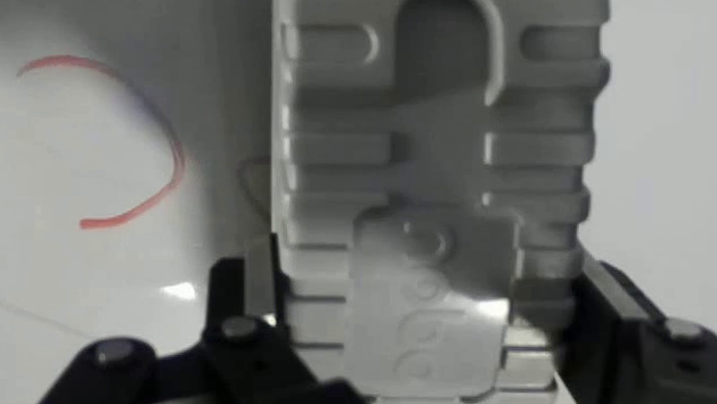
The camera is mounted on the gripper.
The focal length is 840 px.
larger camera distance the point at 661,25 or the point at 414,298: the point at 661,25
the point at 711,130 camera distance: 22.8 cm
point-to-point distance the point at 661,25–the point at 626,329: 10.6 cm
camera range to the point at 438,172: 14.1 cm
the point at 404,18 depth: 13.6 cm
the point at 711,130 / the point at 404,18 distance: 12.5 cm
real distance the point at 438,172 to the point at 594,287: 3.4 cm
depth to the point at 594,287: 14.9 cm
